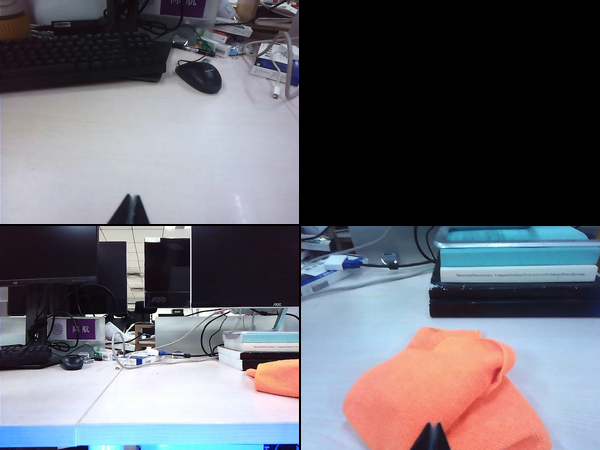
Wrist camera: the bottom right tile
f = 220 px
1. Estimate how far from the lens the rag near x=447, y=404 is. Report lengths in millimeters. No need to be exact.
~191 millimeters
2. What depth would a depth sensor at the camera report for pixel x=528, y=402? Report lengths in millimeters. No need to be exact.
~226 millimeters
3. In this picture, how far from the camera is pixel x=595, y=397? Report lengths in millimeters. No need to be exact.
~243 millimeters
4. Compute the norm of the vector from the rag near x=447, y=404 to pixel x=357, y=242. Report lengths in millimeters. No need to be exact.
~546 millimeters
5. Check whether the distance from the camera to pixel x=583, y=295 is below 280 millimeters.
No
